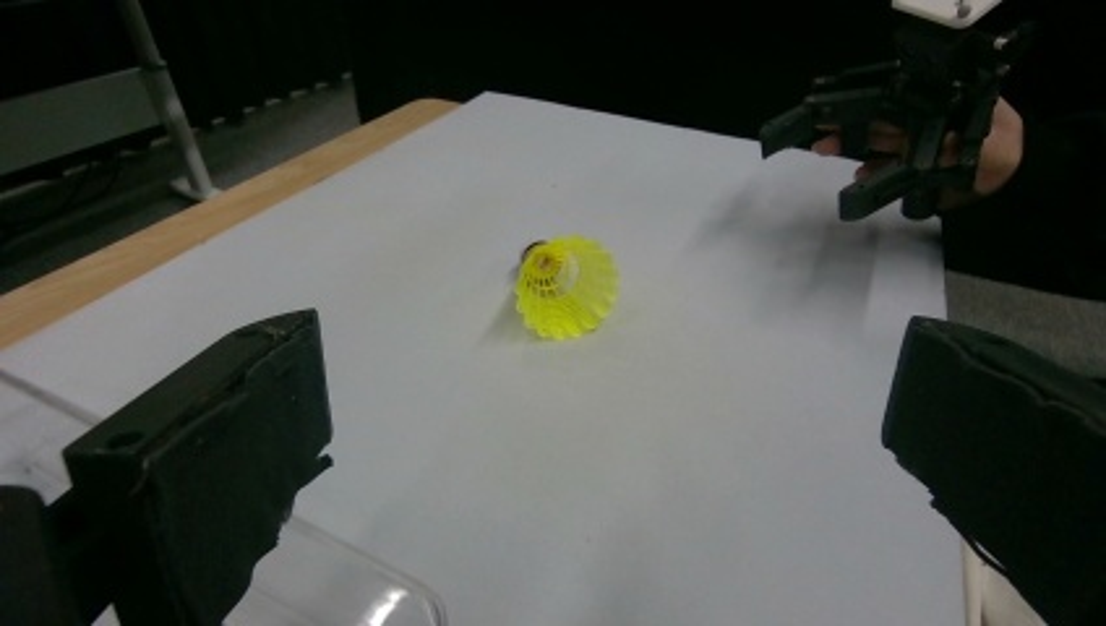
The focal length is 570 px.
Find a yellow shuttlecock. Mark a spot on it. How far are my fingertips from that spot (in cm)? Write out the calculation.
Where the fingertips would meet: at (601, 351), depth ~ 11.4 cm
Yellow shuttlecock: at (567, 288), depth ~ 34.9 cm
Ahead = object depth - fingertip depth = 34.9 - 11.4 = 23.5 cm
Right of the fingertips ~ -0.1 cm
Down from the fingertips ~ -2.3 cm
Straight-line distance = sqrt(ahead**2 + right**2 + down**2) = sqrt(23.5**2 + (-0.1)**2 + (-2.3)**2) = 23.6 cm
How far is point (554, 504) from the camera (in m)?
0.26
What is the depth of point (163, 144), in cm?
212.2
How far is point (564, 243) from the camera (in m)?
0.34
